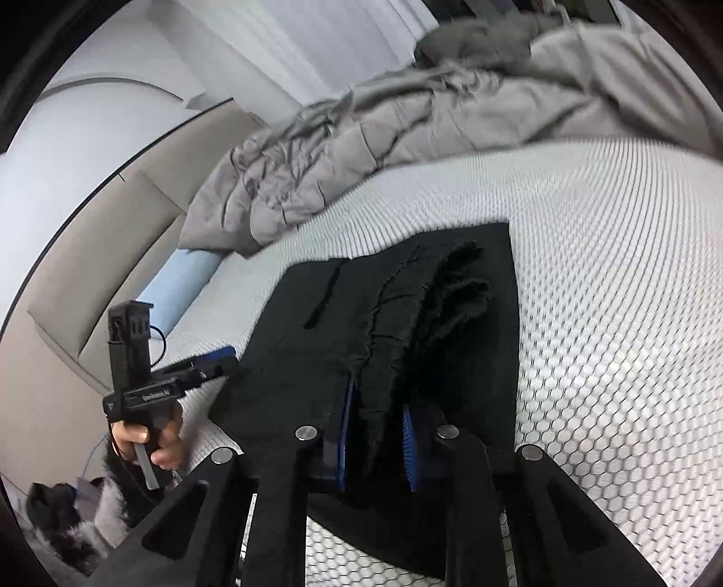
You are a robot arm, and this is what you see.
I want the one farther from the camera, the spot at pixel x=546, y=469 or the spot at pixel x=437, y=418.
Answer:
My answer is the spot at pixel x=437, y=418.
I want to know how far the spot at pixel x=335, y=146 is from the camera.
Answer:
Its depth is about 635 millimetres.
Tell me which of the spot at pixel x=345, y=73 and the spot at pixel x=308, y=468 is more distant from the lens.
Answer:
The spot at pixel x=345, y=73.
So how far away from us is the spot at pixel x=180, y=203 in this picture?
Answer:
About 1213 millimetres.
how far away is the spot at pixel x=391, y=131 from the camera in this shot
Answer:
563 millimetres from the camera.
